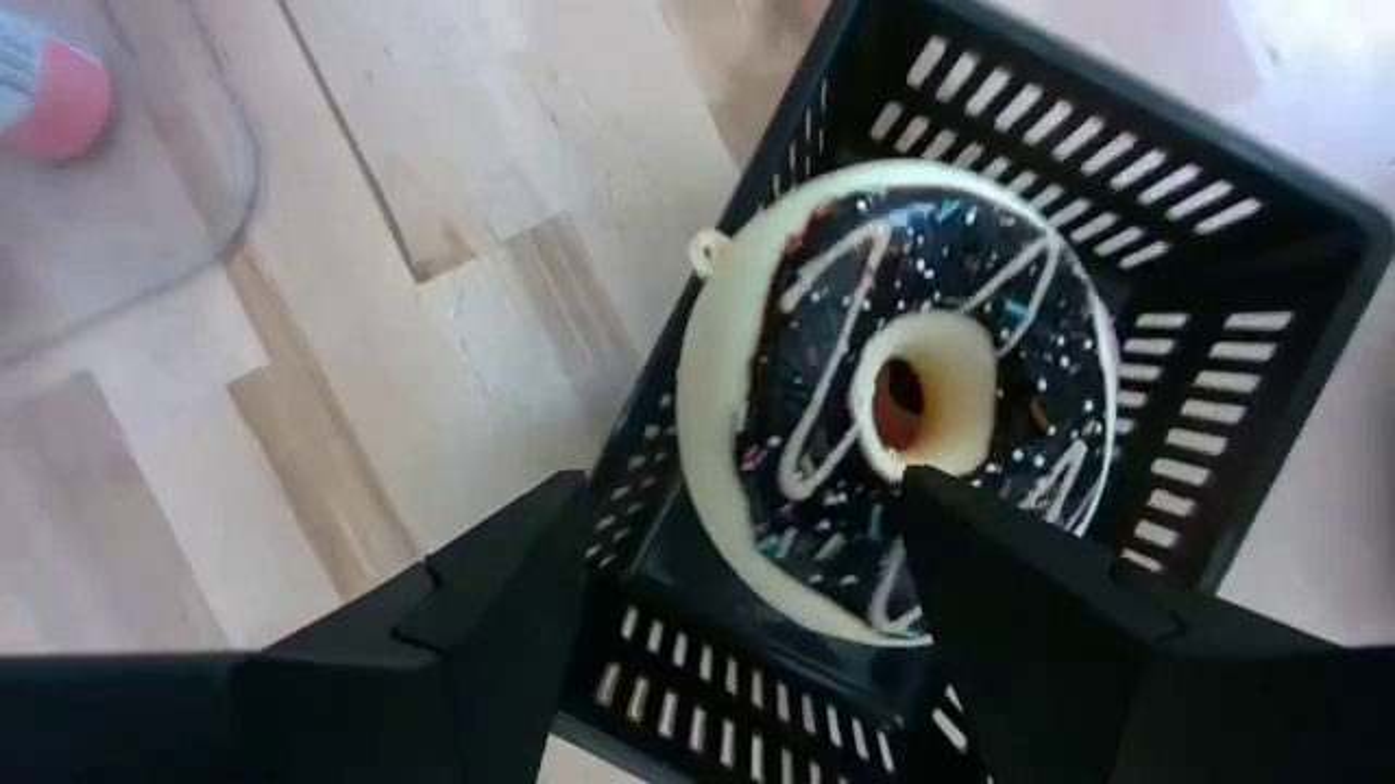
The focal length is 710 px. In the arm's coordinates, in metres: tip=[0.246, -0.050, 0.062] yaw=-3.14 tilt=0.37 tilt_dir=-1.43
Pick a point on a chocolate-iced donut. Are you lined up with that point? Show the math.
Chocolate-iced donut: at (894, 414)
Going straight down, the gripper lands at: (760, 494)
Offset right in the image ≈ 0.026 m
Offset up in the image ≈ 0.013 m
Image right, in the arm's axes = (cos(yaw), sin(yaw)) = (cos(-3.14), sin(-3.14)) = (-1.000, -0.002)
Image up, in the arm's axes = (-sin(yaw), cos(yaw)) = (0.002, -1.000)
Move = offset right × image right + offset up × image up = 0.026 × (-1.000, -0.002) + 0.013 × (0.002, -1.000) = (-0.026, -0.013) m
Goal = tip + move = (0.246, -0.050) + (-0.026, -0.013) = (0.220, -0.063) m
Distance to move = √((-0.026)² + (-0.013)²) = 0.029 m
Lined up (within 0.02 m)? 0.029 ≥ 0.02, so no
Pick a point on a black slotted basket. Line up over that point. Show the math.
Black slotted basket: at (1180, 240)
Going straight down, the gripper lands at: (760, 494)
Offset right in the image ≈ 0.094 m
Offset up in the image ≈ 0.052 m
Image right, in the arm's axes = (cos(yaw), sin(yaw)) = (cos(-3.14), sin(-3.14)) = (-1.000, -0.002)
Image up, in the arm's axes = (-sin(yaw), cos(yaw)) = (0.002, -1.000)
Move = offset right × image right + offset up × image up = 0.094 × (-1.000, -0.002) + 0.052 × (0.002, -1.000) = (-0.094, -0.052) m
Goal = tip + move = (0.246, -0.050) + (-0.094, -0.052) = (0.152, -0.102) m
Distance to move = √((-0.094)² + (-0.052)²) = 0.107 m
Already lined up (within 0.02 m)? 0.107 ≥ 0.02, so no
